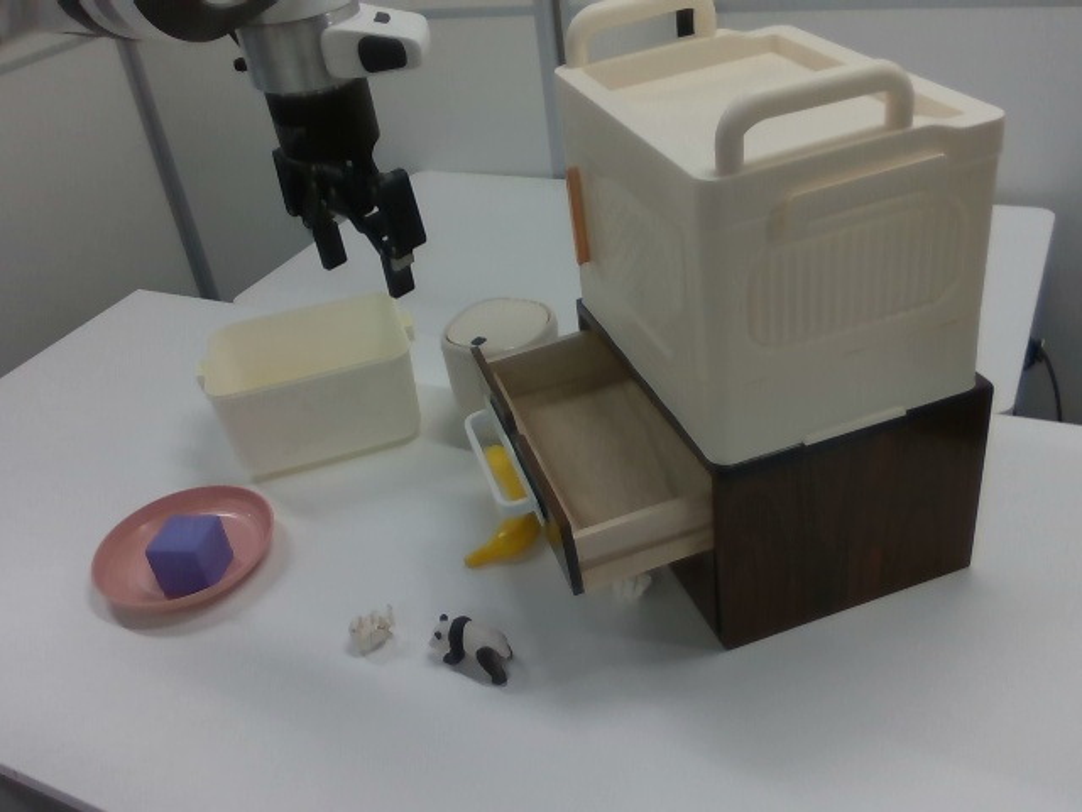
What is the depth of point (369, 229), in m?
0.774
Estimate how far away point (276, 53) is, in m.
0.697
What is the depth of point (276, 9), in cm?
67.8
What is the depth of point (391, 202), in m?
0.748
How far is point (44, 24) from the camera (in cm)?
66.6
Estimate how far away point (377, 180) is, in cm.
74.0
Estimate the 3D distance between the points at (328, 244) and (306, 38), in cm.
20.2
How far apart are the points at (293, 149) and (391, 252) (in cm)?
10.2
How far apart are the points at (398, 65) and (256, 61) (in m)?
0.098
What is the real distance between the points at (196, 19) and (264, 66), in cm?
9.2
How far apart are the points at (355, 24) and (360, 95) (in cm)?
5.4
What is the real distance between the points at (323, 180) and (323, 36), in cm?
12.5
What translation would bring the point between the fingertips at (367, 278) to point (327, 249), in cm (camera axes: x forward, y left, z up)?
1.4, 3.6, 2.6
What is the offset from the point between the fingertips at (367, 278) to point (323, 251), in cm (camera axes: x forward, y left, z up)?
1.3, 3.9, 2.4
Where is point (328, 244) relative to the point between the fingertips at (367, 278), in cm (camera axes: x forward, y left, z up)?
1.4, 3.5, 3.0
